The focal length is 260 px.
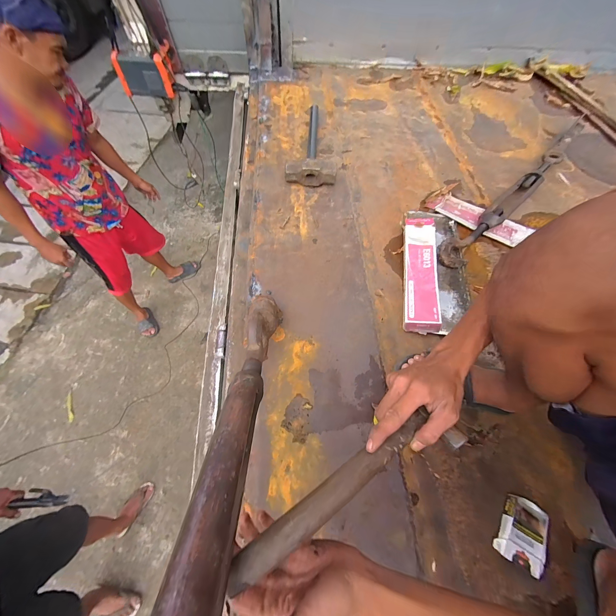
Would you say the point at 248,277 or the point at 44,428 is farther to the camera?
the point at 44,428

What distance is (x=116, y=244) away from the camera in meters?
1.341

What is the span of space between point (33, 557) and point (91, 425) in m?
0.905

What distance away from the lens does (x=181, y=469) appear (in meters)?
1.411

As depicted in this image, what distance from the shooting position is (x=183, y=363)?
66.41 inches

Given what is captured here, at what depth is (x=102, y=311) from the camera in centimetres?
190.0

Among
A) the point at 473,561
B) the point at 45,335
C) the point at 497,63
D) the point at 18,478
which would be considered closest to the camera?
the point at 473,561

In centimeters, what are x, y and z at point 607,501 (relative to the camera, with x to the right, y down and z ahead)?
(38.2, 24.7, 33.4)

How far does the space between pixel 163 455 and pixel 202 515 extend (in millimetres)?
1563

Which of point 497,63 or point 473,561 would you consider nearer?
point 473,561

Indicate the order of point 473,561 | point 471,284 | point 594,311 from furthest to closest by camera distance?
point 471,284 > point 473,561 > point 594,311

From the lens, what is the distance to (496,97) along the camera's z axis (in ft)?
3.455

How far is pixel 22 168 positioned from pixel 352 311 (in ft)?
4.044

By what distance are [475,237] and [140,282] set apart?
85.26 inches

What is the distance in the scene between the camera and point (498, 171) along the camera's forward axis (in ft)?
2.842

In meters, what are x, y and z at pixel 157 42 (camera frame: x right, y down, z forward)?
(-0.664, -1.175, 1.161)

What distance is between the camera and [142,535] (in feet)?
4.065

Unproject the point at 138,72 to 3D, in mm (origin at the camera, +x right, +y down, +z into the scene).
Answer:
(-769, -1068, 1188)

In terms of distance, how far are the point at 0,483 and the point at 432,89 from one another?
9.207ft

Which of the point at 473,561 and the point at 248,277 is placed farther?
the point at 248,277

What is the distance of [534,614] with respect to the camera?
38.8 centimetres

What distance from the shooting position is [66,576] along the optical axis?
1109 millimetres

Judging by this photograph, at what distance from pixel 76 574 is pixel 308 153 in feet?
6.376
